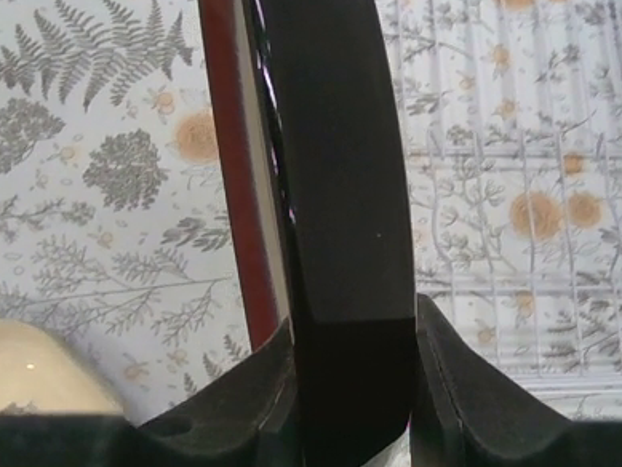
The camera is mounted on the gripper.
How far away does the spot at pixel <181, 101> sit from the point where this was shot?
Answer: 49.3 cm.
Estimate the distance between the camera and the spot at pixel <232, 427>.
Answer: 7.6 cm.
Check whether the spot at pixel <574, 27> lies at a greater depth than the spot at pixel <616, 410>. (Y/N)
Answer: Y.
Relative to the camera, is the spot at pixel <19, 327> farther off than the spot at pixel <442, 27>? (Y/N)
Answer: N.
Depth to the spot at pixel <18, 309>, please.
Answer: 45.2 cm.
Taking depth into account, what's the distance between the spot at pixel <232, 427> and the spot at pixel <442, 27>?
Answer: 49.4 cm.
